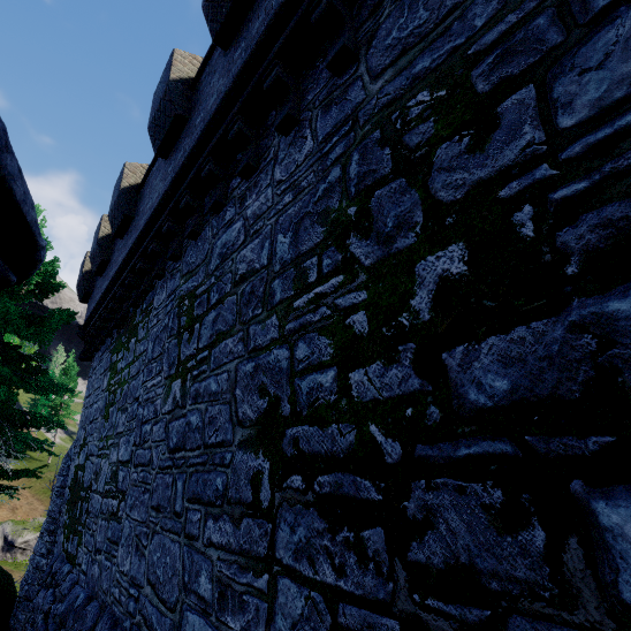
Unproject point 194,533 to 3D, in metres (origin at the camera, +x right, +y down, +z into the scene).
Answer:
(-1.51, 2.70, 4.46)

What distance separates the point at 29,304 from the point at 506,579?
94258mm

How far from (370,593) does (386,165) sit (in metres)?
3.24

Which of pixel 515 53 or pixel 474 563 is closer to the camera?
pixel 474 563

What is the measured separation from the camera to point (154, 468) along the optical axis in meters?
6.02

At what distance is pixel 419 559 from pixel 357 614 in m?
0.68

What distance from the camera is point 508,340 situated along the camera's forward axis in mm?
2121

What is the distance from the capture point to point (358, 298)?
3134 mm

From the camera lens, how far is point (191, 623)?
159 inches

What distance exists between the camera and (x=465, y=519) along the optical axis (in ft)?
6.81

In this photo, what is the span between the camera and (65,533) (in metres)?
10.7

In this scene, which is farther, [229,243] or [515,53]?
[229,243]

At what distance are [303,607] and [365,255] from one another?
2852 millimetres

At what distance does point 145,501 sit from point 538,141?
6973 mm

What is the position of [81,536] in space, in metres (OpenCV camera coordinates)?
(-5.99, 5.62, 9.06)

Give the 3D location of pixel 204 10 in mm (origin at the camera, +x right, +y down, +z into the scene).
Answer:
(-1884, -5122, 6157)

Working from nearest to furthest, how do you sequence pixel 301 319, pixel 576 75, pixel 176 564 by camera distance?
pixel 576 75
pixel 301 319
pixel 176 564

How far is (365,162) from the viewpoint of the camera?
347 cm

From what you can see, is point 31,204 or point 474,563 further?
point 31,204

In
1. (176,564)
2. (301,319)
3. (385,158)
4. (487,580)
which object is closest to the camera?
(487,580)

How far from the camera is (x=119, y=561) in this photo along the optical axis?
6.39 m

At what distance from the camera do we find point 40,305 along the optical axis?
7516cm

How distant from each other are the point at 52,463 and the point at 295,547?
6465 cm
